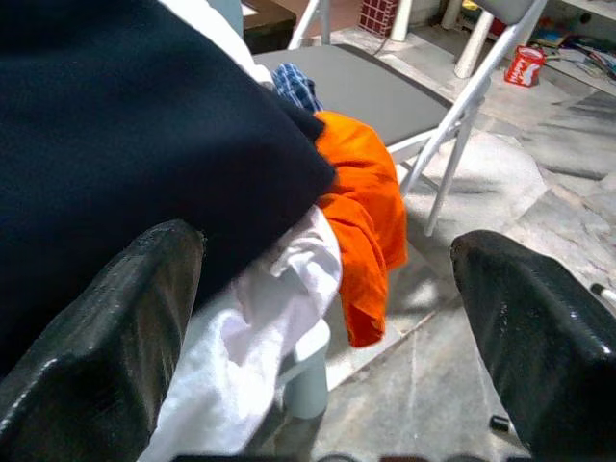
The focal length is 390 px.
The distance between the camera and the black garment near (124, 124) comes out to 13.1 cm.
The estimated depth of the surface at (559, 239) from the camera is 109.8 cm.
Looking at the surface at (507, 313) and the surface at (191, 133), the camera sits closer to the surface at (507, 313).
